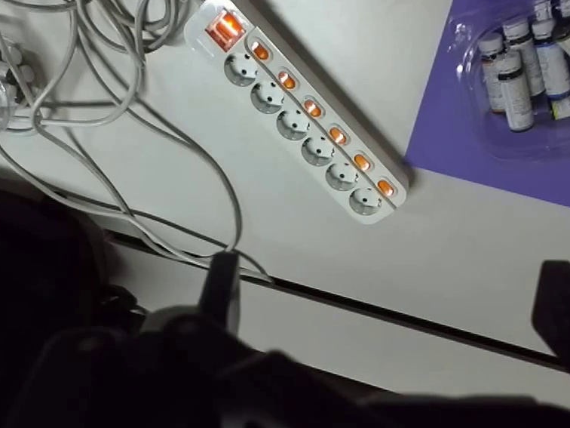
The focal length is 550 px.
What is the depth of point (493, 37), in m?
0.531
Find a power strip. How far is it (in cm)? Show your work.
Position in the image: (312, 125)
Edges: (202, 4), (391, 212)
Size in the image = sqrt((391 - 202)^2 + (212 - 4)^2) = 281 px
Real size ≈ 31.3 cm
Depth = focal length * real size / size in the image = 550 * 31.3 / 281 = 61.3 cm
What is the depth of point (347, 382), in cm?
90.3
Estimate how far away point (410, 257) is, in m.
0.736
